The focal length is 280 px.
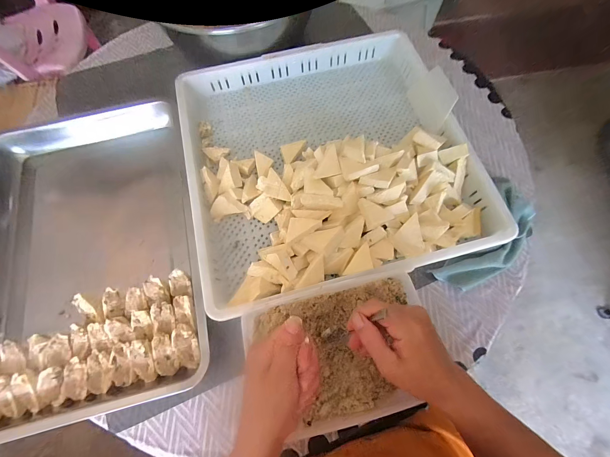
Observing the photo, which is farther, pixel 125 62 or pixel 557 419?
pixel 557 419

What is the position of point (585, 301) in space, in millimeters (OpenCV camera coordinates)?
(1046, 274, 1040)

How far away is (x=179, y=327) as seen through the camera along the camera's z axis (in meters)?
0.387

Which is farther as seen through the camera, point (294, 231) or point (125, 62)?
point (125, 62)

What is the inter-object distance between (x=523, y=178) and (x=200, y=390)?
62.5cm

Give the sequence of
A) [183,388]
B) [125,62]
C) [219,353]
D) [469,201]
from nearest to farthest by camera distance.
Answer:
[183,388], [219,353], [469,201], [125,62]

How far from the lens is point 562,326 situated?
103.8 cm

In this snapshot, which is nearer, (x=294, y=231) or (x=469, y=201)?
(x=294, y=231)

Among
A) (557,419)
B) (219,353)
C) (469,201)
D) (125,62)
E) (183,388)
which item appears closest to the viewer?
(183,388)

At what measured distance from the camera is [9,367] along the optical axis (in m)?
0.379

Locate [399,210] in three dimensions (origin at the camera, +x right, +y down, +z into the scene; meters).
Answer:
(0.146, -0.027, 0.430)

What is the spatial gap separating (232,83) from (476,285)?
57.6cm

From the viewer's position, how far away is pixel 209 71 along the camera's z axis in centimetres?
54.2

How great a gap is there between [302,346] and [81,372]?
32.4 cm

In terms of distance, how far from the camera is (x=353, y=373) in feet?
1.126

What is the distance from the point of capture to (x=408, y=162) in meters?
0.448

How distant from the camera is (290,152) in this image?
0.502 m

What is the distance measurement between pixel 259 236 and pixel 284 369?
240 millimetres

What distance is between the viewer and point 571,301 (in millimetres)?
1049

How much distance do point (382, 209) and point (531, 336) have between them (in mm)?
1039

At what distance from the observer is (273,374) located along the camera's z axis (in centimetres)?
25.9

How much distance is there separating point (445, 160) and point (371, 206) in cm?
17.0

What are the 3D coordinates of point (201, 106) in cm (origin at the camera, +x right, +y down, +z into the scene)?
(-21.1, -24.8, 56.6)
